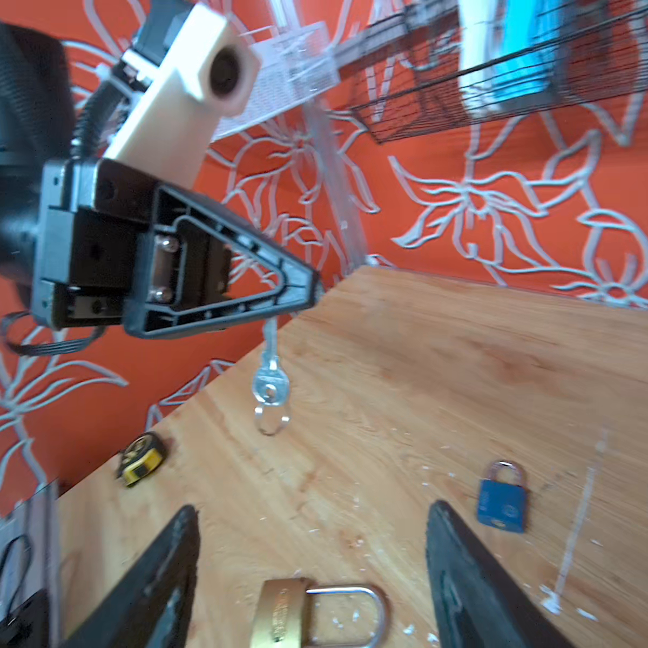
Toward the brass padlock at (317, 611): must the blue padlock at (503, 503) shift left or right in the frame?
left
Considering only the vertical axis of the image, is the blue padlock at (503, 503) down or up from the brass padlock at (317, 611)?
up
